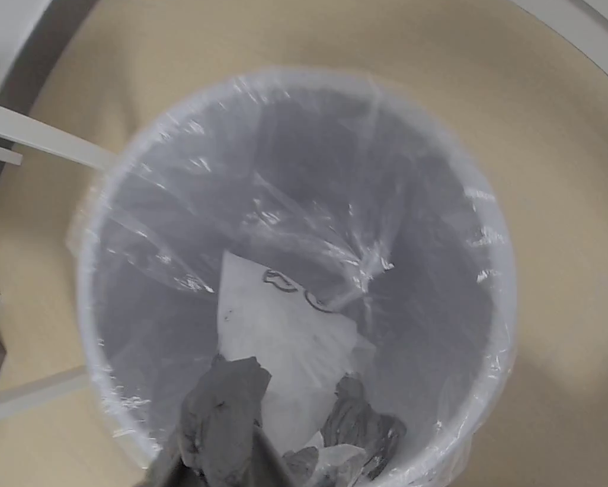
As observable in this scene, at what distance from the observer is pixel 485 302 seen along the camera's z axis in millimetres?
133

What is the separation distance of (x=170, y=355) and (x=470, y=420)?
175 mm

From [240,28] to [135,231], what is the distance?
412 mm

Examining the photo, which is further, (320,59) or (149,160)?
(320,59)

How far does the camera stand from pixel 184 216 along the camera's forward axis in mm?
183

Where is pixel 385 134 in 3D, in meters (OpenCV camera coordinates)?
(0.041, -0.052, 0.148)

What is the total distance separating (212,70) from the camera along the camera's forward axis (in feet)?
1.371

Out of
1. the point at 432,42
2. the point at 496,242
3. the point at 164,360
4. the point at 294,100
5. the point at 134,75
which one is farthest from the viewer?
the point at 134,75

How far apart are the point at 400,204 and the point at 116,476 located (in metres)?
0.620

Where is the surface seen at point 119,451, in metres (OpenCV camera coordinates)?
(-0.301, 0.363, 0.392)

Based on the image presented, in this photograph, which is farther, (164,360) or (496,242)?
(164,360)

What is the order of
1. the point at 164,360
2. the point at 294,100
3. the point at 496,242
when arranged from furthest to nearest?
1. the point at 164,360
2. the point at 294,100
3. the point at 496,242

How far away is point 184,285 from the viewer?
19.6 centimetres

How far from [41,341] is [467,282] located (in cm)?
67.3

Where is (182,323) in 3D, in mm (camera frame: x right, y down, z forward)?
(-82, 55, 195)

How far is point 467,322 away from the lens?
0.474 ft

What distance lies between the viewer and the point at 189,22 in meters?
0.432

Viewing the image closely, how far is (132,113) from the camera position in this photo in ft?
1.427

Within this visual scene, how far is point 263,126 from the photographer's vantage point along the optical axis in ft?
0.528

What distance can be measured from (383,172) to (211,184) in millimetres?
101

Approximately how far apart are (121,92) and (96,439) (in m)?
0.634

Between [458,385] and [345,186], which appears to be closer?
[458,385]

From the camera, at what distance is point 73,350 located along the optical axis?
16.45 inches
